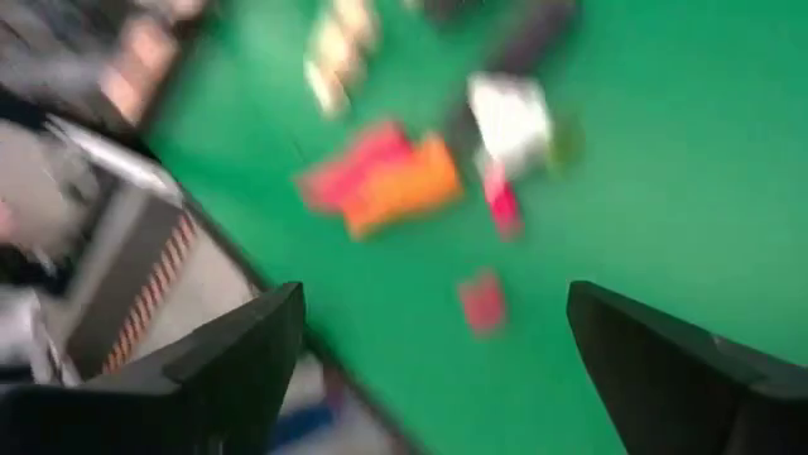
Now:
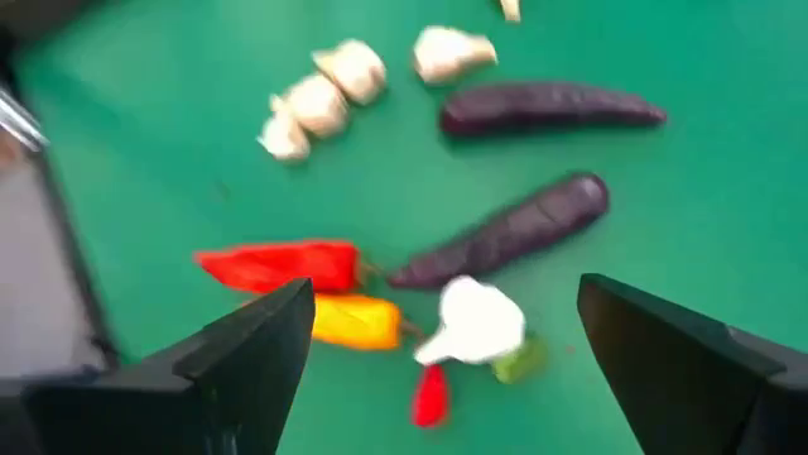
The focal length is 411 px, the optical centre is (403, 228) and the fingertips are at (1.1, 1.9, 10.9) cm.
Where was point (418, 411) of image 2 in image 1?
[499, 227]
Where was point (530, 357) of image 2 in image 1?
[570, 145]
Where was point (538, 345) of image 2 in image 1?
[574, 131]
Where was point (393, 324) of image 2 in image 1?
[444, 156]
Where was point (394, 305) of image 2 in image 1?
[438, 135]
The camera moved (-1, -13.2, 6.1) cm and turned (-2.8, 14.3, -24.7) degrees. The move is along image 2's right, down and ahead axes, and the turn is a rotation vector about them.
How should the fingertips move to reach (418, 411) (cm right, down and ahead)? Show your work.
Match in image 1: (499, 227)
Lens distortion: small
Corrected for the turn = (499, 227) rotated by (2.8, -14.3, 24.7) degrees = (394, 225)
Parallax in y = 225 - 411 = -186 px
Pixels from centre = 225 - 228 = -3 px
Depth = (focal length * move down - pixels from centre * move ahead) / parallax = (411 * (-13.2) - (-3) * 6.1) / (-186) = (-5425.2 - (-18.3)) / (-186) = -5406.9 / (-186) = 29.1 cm
Right of the camera = (x - centre x) * depth / focal length = (418 - 403) * 29.1 / 411 = 1.1 cm
Down from the camera = (y - centre y) * depth / focal length = (411 - 228) * 29.1 / 411 = 13.0 cm
Offset = (right, down, depth) - fingertips = (1.1, 13.0, 29.1) - (1.1, 1.9, 10.9) = (0.0, 11.1, 18.2) cm
Between the fingers? no
